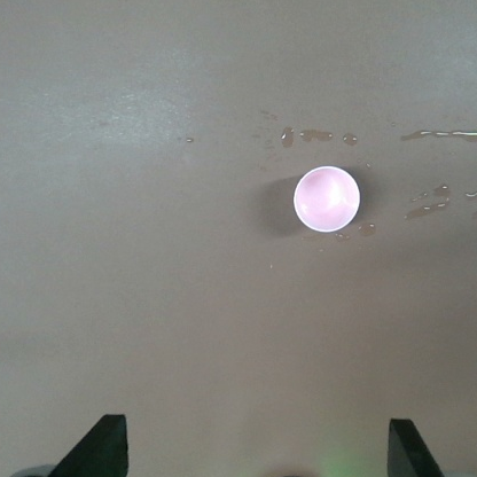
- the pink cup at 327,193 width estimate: 8.2 cm
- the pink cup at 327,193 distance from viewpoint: 58.0 cm
